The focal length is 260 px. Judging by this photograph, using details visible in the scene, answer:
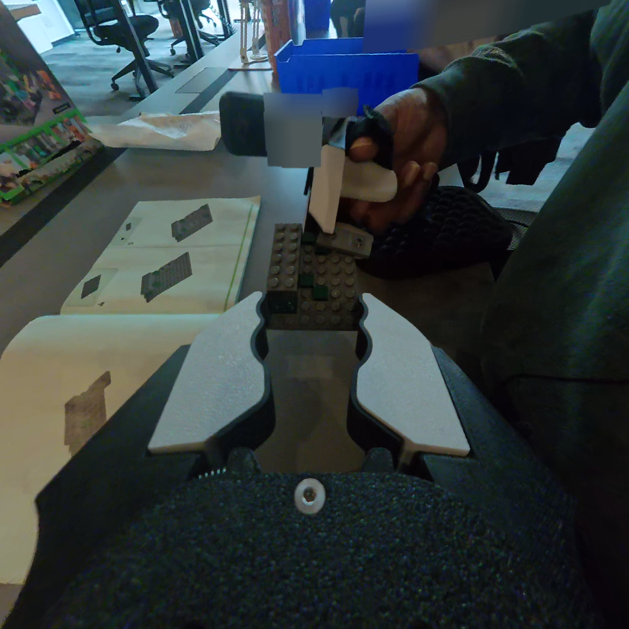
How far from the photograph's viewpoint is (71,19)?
392.6 centimetres

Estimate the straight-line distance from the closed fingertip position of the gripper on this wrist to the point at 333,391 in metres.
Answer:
0.10

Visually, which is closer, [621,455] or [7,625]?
[7,625]

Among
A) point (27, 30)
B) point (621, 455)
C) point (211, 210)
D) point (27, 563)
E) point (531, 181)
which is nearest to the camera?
point (621, 455)

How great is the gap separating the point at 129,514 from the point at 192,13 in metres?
4.54

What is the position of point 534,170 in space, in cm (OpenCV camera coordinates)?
(69.1, -45.3, 83.1)

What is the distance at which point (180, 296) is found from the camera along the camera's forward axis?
0.27 metres

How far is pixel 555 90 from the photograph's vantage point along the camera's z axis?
23.5cm

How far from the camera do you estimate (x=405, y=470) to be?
6.5 cm

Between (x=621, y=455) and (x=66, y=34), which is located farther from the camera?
(x=66, y=34)

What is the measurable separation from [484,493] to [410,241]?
0.871 ft

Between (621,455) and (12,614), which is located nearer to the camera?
(12,614)

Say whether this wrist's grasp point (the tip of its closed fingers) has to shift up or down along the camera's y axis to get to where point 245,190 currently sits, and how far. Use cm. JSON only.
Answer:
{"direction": "up", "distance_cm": 17.3}

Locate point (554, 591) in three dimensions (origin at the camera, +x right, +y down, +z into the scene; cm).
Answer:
(3.8, 4.4, 4.2)

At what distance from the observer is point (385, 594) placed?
3.8cm

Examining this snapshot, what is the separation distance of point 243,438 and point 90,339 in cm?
24.0

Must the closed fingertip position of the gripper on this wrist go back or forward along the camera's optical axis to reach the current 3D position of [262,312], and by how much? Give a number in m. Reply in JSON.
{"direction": "back", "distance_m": 0.023}

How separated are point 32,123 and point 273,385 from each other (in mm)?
544

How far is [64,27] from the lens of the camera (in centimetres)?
391.4

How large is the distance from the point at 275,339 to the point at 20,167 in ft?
1.58

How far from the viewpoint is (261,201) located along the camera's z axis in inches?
14.60

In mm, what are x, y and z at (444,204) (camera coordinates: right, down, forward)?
(156, -133, 318)

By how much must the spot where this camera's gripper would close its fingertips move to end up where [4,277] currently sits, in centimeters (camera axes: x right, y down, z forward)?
(-35.7, -3.3, 16.1)

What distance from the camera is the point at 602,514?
11.9cm

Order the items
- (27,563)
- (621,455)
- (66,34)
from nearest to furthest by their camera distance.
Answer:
(621,455) → (27,563) → (66,34)

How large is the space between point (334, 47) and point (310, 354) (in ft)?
2.58

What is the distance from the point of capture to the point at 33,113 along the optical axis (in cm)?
39.3
